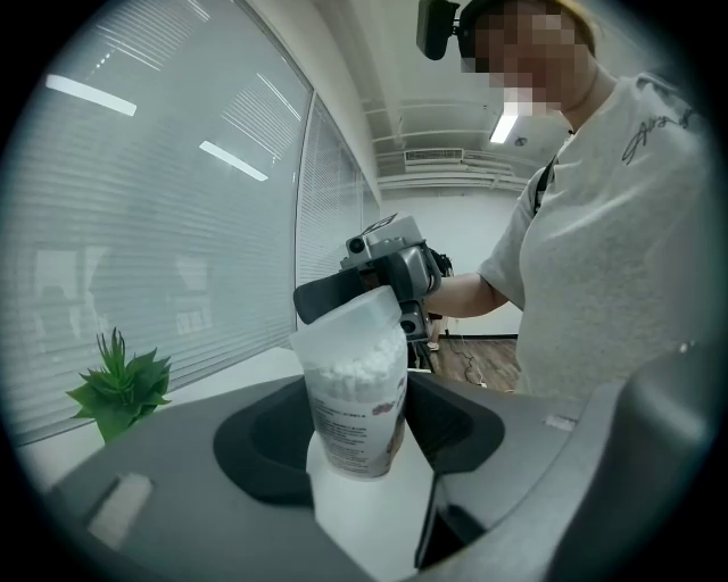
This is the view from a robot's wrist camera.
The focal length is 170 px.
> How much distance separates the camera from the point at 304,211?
Around 82.2 cm.
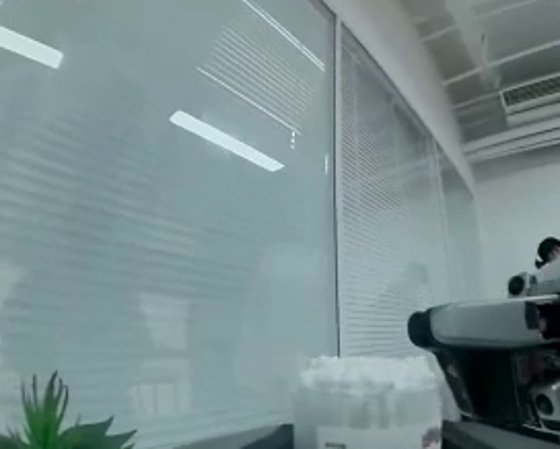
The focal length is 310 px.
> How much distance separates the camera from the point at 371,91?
Around 134.6 cm.
